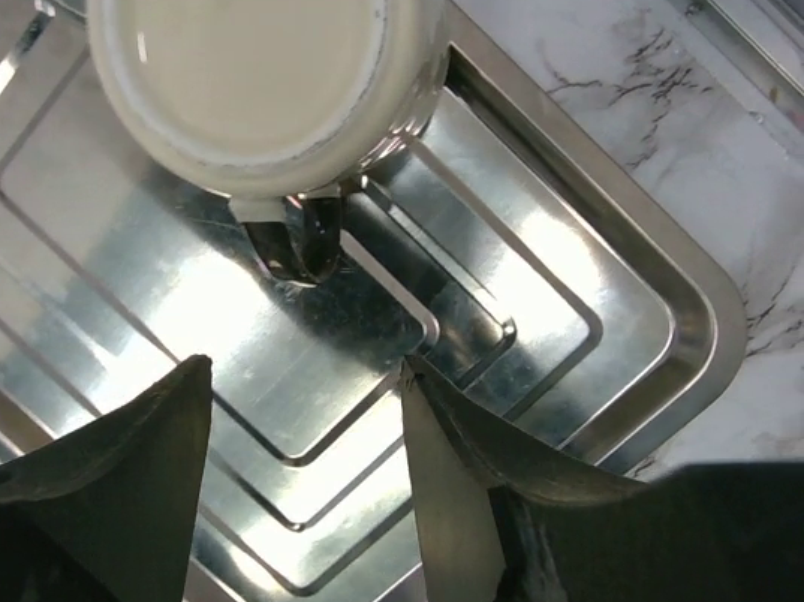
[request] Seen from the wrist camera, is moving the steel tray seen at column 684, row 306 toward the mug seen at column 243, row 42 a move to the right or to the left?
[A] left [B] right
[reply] [A]
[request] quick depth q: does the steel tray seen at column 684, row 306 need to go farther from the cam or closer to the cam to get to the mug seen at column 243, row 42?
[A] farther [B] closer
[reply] [B]
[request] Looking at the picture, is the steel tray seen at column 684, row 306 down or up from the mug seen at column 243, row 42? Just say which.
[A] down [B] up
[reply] [A]
